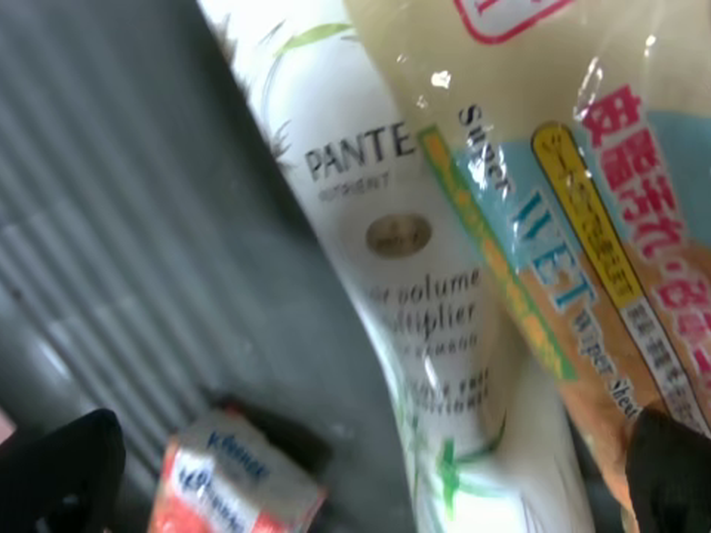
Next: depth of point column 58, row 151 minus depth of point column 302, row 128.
48 millimetres
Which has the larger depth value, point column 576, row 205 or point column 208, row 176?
Point column 208, row 176
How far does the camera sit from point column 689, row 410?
87 millimetres
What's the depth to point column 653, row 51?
68 millimetres
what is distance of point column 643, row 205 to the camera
74 millimetres
